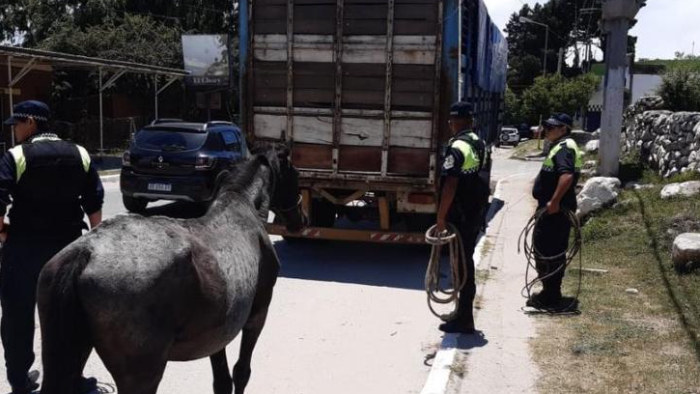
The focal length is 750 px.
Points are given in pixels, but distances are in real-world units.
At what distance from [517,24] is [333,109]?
68428mm

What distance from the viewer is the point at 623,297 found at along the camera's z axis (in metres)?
8.03

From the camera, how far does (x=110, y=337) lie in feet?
11.0

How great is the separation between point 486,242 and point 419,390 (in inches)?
279

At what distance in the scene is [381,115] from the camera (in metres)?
9.62

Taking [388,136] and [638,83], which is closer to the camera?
[388,136]

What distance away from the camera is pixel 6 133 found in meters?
25.0

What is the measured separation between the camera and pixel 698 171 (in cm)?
1380

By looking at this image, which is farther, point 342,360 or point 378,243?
point 378,243

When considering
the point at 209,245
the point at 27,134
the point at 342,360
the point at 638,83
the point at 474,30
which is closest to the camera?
the point at 209,245

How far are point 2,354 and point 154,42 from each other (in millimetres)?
32015

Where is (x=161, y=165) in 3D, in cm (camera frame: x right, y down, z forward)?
(-341, -57, 1364)

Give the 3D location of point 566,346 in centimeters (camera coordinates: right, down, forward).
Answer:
(189, 131, 653)

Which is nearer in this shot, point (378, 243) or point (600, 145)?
point (378, 243)

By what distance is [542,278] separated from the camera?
7.83 m

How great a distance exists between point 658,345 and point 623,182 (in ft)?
35.9

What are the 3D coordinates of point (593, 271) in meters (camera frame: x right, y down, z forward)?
(3.03, 0.93, 9.33)

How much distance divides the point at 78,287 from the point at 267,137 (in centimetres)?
696

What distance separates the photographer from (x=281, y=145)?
536 cm

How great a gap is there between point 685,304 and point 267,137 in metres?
5.55

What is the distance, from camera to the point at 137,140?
13.9 meters

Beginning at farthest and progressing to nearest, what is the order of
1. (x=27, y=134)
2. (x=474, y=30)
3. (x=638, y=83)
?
(x=638, y=83) > (x=474, y=30) > (x=27, y=134)

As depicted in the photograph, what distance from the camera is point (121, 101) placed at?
36051mm
